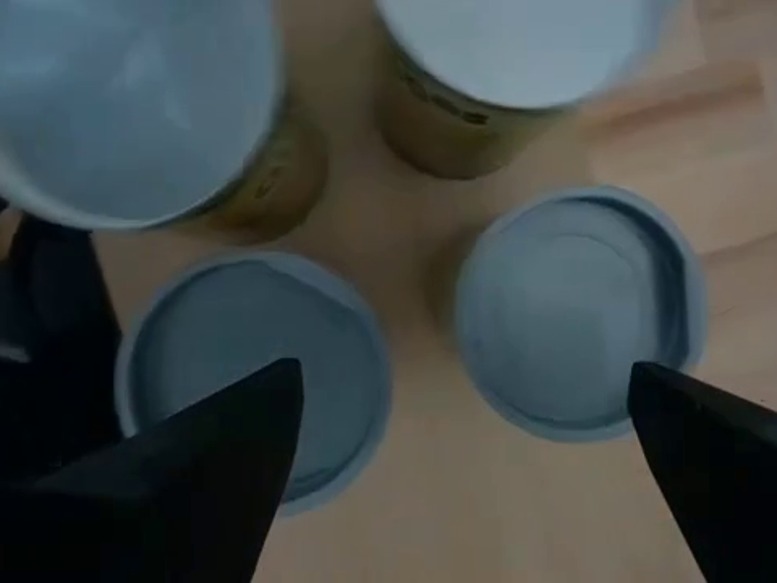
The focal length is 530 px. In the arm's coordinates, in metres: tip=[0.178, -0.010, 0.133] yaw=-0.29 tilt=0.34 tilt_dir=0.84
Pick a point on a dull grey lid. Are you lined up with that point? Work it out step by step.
Dull grey lid: pixel (580, 285)
Going straight down, the gripper lands at: (456, 371)
Offset right in the image ≈ 0.034 m
Offset up in the image ≈ 0.020 m
Image right, in the arm's axes = (cos(yaw), sin(yaw)) = (cos(-0.29), sin(-0.29)) = (0.958, -0.286)
Image up, in the arm's axes = (-sin(yaw), cos(yaw)) = (0.286, 0.958)
Move = offset right × image right + offset up × image up = 0.034 × (0.958, -0.286) + 0.020 × (0.286, 0.958) = (0.038, 0.009) m
New position = tip + move = (0.178, -0.010) + (0.038, 0.009) = (0.216, -0.001) m
Distance to move = √(0.038² + 0.009²) = 0.039 m
Lined up (within 0.02 m)? 0.039 ≥ 0.02, so no
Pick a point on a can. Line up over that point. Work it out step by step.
Can: pixel (494, 63)
Going straight down, the gripper lands at: (456, 371)
Offset right in the image ≈ 0.004 m
Offset up in the image ≈ 0.069 m
Image right, in the arm's axes = (cos(yaw), sin(yaw)) = (cos(-0.29), sin(-0.29)) = (0.958, -0.286)
Image up, in the arm's axes = (-sin(yaw), cos(yaw)) = (0.286, 0.958)
Move = offset right × image right + offset up × image up = 0.004 × (0.958, -0.286) + 0.069 × (0.286, 0.958) = (0.024, 0.065) m
New position = tip + move = (0.178, -0.010) + (0.024, 0.065) = (0.202, 0.055) m
Distance to move = √(0.024² + 0.065²) = 0.069 m
Lined up before moving (within 0.02 m)? 0.069 ≥ 0.02, so no
